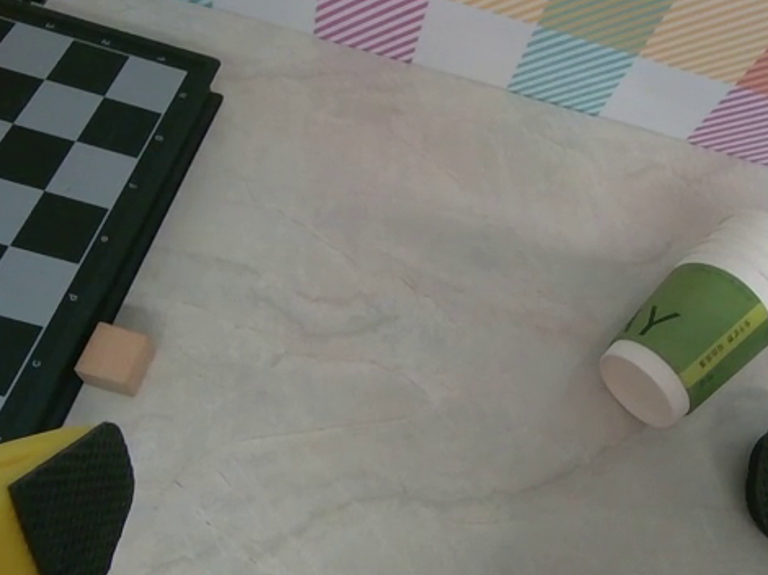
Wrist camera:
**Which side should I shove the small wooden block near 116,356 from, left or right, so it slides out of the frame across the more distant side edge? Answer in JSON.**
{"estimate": "left"}

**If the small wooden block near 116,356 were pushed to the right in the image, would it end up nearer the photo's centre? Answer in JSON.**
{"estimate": "yes"}

